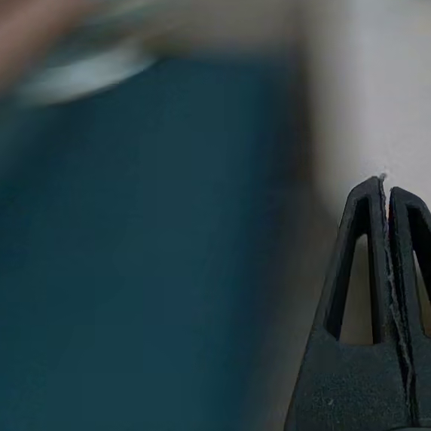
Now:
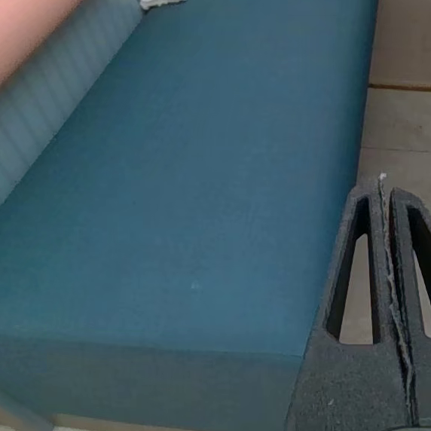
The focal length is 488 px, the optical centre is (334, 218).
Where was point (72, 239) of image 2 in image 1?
[4, 335]
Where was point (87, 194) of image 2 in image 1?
[22, 285]
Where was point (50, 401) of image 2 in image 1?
out of view
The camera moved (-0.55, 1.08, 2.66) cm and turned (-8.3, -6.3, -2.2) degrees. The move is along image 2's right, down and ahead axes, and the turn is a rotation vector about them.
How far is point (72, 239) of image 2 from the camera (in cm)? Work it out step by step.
In image 1: (4, 335)
Lens distortion: too large to triangulate
Depth by eye ≈ 62.6 cm
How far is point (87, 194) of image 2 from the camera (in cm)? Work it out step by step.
In image 1: (22, 285)
Lens distortion: small
Without the rotation = (22, 285) rotated by (8.3, 6.3, 2.2) degrees = (94, 202)
Parallax in y = 202 - 194 = 8 px, too small to triangulate
Depth by eye ≈ 68.2 cm
